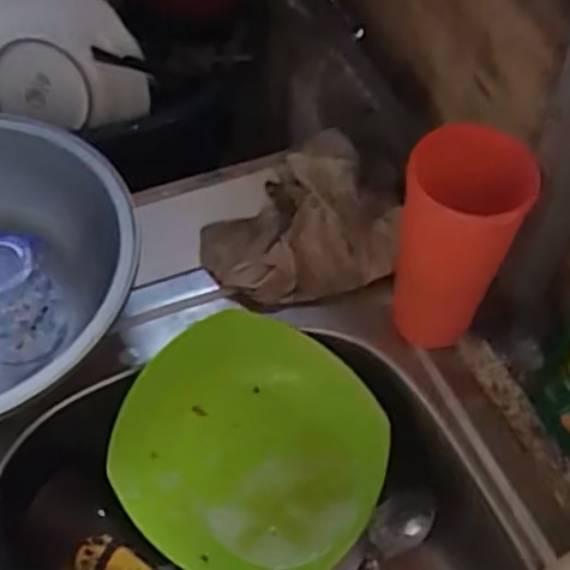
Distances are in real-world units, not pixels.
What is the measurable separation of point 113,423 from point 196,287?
0.146m

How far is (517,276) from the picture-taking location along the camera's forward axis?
0.595 meters

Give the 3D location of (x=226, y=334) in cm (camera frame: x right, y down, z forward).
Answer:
(-5.2, 4.4, 62.4)

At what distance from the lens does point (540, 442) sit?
58.4cm

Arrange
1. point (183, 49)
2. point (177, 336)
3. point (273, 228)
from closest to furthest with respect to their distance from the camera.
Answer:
point (177, 336) → point (273, 228) → point (183, 49)

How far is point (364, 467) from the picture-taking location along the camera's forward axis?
0.604 metres

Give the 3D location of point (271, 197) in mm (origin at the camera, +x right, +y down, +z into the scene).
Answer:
(-14, -86, 716)

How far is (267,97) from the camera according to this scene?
78.7 cm

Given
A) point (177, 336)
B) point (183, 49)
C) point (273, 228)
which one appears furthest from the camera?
point (183, 49)

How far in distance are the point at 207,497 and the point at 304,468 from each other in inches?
3.42

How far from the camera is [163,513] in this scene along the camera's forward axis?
57.5cm

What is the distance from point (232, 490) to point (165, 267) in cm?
21.7

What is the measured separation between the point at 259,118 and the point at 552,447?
1.465 ft

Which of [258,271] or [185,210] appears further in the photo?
[185,210]

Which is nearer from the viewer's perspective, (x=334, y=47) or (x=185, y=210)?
(x=185, y=210)

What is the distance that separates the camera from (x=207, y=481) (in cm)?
59.6

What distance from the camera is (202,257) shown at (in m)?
0.679

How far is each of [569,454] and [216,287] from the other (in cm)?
33.0

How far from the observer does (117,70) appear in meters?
0.759

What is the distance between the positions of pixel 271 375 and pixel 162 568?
0.188 metres

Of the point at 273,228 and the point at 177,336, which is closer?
the point at 177,336

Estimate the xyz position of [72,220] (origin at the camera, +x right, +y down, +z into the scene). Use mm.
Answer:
(-192, -57, 639)

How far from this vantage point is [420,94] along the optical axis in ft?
2.570
